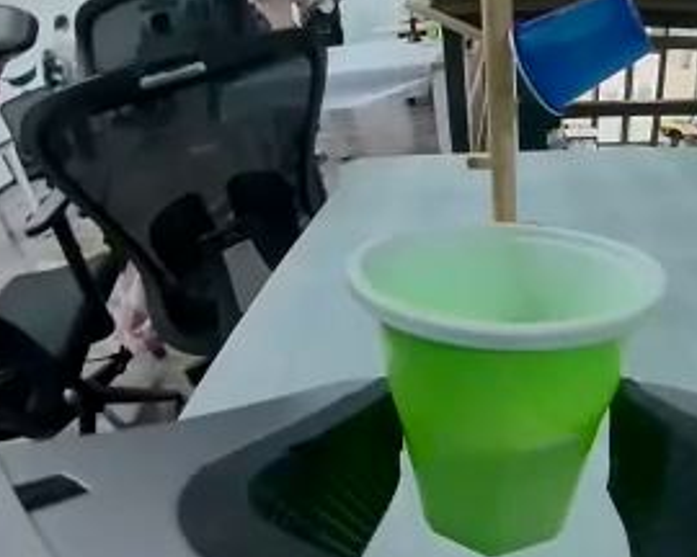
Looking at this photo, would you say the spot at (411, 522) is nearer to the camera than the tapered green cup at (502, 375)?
no

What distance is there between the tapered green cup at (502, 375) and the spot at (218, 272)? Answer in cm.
82.7 centimeters

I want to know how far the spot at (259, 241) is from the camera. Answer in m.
0.858 meters

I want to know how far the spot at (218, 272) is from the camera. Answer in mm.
850 millimeters

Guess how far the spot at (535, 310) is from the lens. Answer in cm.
10.7 centimeters

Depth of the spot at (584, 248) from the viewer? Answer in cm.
9.5 centimeters

